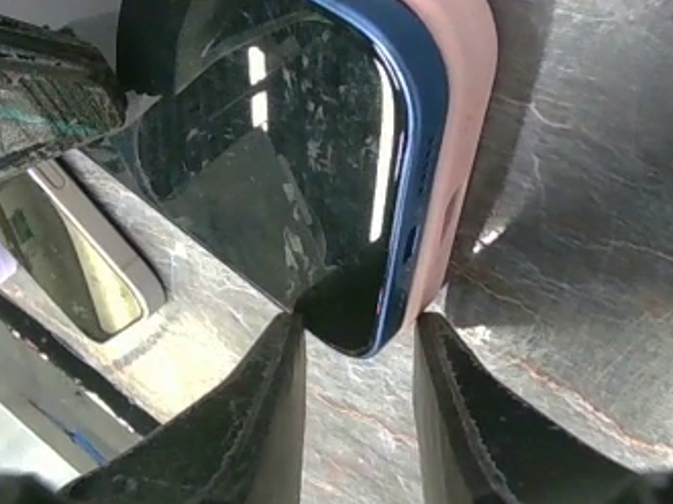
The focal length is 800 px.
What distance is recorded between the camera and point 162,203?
6.37 inches

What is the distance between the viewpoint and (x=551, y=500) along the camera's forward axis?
6.7 centimetres

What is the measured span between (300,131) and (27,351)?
297 millimetres

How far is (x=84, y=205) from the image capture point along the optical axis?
0.726 feet

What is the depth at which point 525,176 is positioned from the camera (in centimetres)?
11.7

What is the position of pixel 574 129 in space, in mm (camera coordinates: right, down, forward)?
(32, -17, 107)

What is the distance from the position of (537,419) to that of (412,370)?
0.257ft

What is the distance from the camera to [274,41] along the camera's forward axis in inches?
4.23

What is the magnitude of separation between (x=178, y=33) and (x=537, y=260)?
0.066 m

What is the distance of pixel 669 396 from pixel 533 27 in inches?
2.53

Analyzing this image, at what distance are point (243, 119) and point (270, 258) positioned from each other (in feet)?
0.096

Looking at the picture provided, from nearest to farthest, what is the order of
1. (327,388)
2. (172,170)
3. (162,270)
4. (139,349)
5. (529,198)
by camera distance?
(529,198) → (172,170) → (327,388) → (162,270) → (139,349)

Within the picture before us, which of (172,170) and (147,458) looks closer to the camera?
(147,458)

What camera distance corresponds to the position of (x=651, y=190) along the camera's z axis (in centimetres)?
10.4

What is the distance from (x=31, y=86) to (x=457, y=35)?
0.228ft

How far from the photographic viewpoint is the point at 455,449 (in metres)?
0.086

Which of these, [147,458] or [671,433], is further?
[671,433]

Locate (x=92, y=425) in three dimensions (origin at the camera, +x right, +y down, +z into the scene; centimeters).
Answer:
(-11.1, 7.9, 37.3)

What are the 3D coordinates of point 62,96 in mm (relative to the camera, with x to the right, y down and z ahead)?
(-44, -25, 130)

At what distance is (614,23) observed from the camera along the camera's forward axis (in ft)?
0.306

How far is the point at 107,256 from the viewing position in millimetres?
219

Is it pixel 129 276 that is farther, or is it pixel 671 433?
pixel 129 276

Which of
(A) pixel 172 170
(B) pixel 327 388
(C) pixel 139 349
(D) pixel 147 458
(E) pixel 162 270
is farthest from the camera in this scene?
(C) pixel 139 349
